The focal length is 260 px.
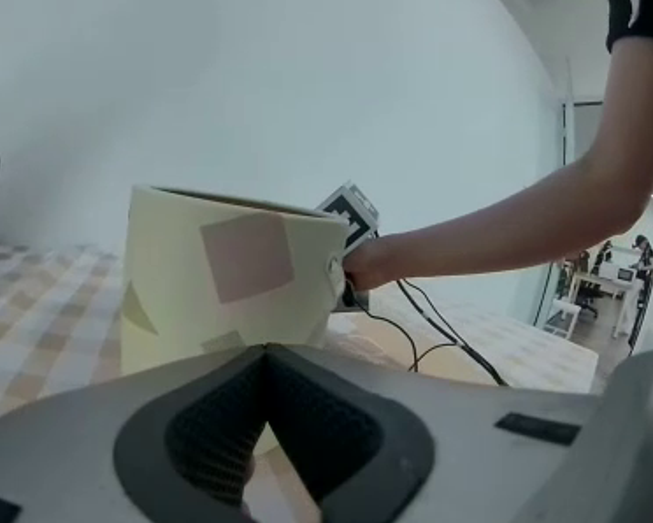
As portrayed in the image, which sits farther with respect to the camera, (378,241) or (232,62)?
(232,62)

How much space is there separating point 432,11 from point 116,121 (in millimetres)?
1174

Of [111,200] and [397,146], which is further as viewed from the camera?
[397,146]

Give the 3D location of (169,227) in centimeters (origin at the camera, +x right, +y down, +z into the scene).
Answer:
(-8.3, -1.6, 12.4)

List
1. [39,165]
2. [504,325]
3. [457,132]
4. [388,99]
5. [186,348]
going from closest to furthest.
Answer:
[186,348] < [39,165] < [504,325] < [388,99] < [457,132]

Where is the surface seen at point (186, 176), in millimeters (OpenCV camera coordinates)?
(-296, -178, 490)

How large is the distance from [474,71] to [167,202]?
137.4cm

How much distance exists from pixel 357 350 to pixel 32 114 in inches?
29.59

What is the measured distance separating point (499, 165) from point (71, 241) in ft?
5.433

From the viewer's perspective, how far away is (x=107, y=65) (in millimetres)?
324

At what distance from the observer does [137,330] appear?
0.473 ft

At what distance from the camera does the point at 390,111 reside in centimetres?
74.6

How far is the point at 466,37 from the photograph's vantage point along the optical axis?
0.882 meters

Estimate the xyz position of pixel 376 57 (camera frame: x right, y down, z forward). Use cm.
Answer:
(18.2, -60.9, 66.8)

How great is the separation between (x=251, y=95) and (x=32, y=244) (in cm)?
59.6

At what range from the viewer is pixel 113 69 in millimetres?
333

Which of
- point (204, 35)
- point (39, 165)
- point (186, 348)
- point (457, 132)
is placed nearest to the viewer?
point (186, 348)

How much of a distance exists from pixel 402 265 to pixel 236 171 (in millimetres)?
421

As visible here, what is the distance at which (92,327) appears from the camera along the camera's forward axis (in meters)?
0.242

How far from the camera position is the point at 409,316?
1.893 ft

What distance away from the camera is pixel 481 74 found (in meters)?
0.985

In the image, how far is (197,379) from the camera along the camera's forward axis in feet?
0.257

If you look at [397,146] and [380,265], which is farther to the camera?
[397,146]
